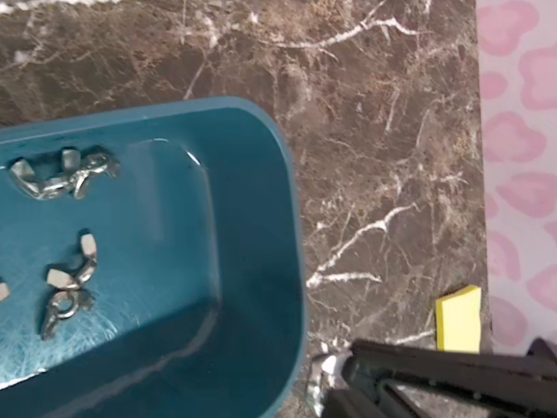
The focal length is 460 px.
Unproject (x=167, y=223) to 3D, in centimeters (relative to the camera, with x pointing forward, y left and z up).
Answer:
(28.4, 6.9, -0.9)

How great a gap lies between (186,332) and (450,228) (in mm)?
352

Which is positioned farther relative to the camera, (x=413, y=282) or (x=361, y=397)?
(x=413, y=282)

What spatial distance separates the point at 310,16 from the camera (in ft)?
1.238

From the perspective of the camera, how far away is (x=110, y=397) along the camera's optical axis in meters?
0.261

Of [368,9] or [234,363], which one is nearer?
[234,363]

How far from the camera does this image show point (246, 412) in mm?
272

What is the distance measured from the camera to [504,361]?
0.244 m

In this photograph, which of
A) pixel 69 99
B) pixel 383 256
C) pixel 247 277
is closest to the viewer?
pixel 69 99

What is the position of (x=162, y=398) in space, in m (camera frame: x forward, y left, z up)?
(0.277, 0.069, -0.105)

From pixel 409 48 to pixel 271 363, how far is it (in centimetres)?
32.4

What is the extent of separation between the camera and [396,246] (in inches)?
19.35

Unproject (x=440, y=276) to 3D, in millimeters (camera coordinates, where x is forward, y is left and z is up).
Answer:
(558, -149, -60)

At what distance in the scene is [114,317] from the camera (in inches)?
10.25

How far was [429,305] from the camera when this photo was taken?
1.783 ft

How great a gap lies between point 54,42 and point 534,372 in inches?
10.09

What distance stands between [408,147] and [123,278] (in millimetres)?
325

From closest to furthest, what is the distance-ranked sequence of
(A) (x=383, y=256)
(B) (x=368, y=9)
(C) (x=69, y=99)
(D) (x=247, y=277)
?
(C) (x=69, y=99) → (D) (x=247, y=277) → (B) (x=368, y=9) → (A) (x=383, y=256)

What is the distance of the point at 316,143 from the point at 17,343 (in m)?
0.264

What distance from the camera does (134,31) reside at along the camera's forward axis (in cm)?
25.7

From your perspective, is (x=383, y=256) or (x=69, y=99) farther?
(x=383, y=256)

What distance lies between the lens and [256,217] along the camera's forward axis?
286mm

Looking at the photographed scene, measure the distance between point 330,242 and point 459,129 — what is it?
235 mm
